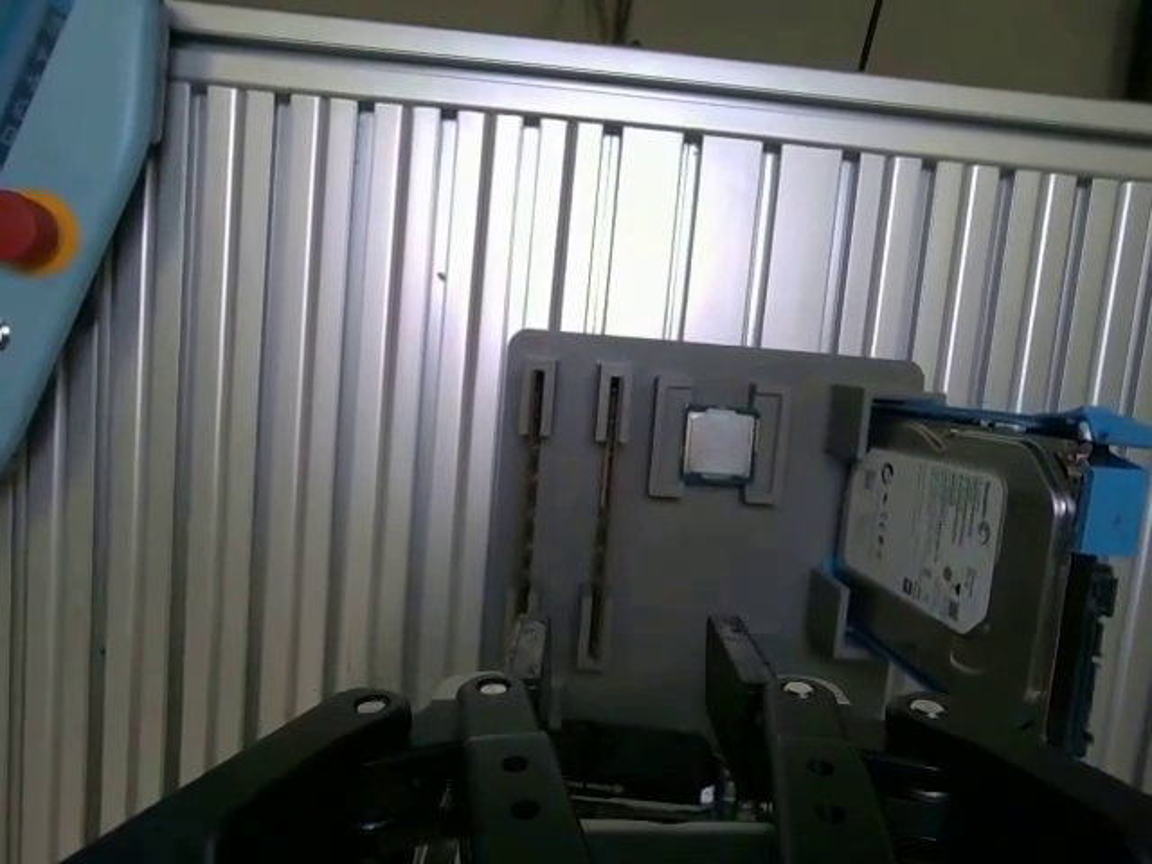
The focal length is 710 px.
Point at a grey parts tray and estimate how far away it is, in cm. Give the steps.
Location: (717, 513)
Edges: (496, 518), (834, 548)
Apparent size = √((834 - 496)² + (548 - 518)²) = 339 px
Actual size ≈ 17.0 cm
Depth = focal length × actual size / apparent size = 710 × 17.0 / 339 = 35.6 cm
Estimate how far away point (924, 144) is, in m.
0.346
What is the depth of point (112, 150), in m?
0.305
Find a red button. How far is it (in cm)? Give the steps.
Location: (29, 234)
Edges: (29, 198), (29, 265)
Apparent size = 265 - 198 = 67 px
Actual size ≈ 2.7 cm
Depth = focal length × actual size / apparent size = 710 × 2.7 / 67 = 28.6 cm
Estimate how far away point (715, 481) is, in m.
0.345
